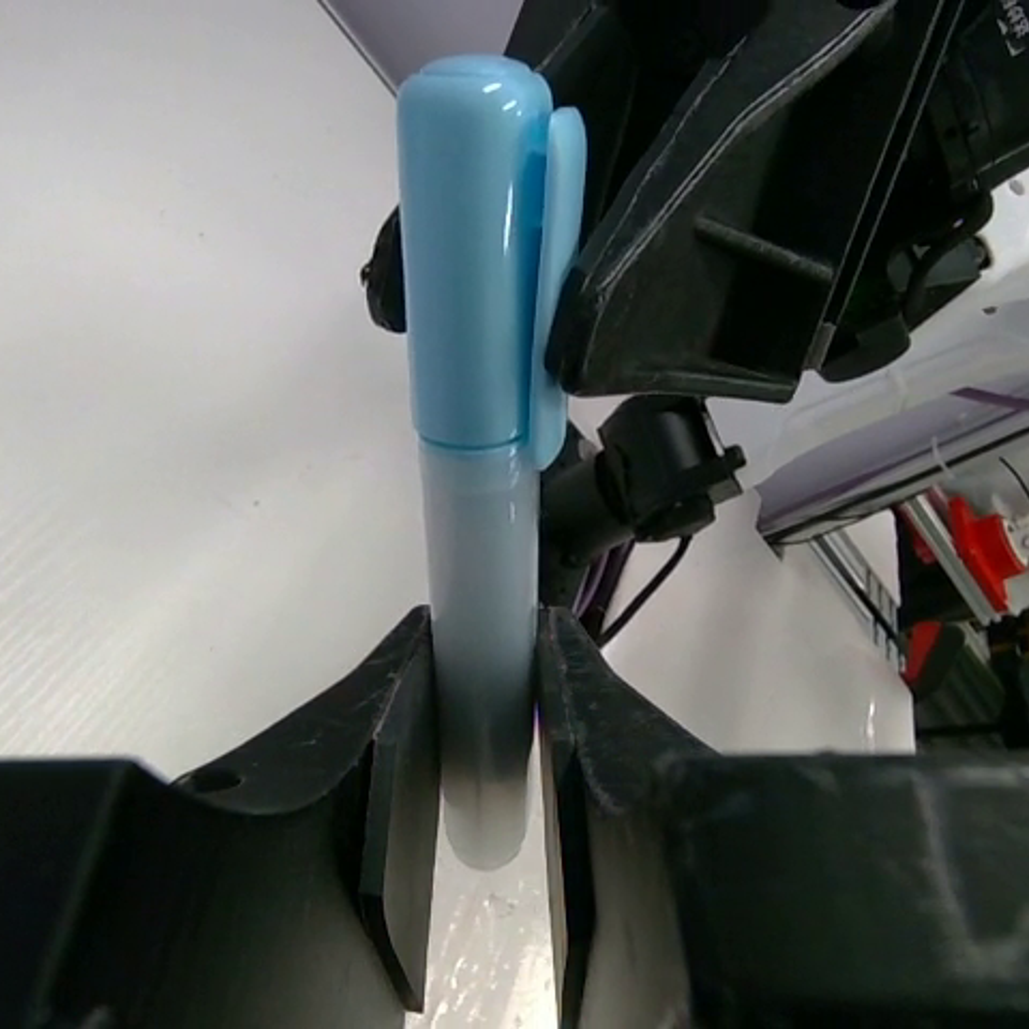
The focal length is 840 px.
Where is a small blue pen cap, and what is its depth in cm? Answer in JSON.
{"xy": [472, 116], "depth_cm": 7.7}
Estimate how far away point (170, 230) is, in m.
0.441
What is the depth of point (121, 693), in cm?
33.1
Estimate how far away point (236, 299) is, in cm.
45.7
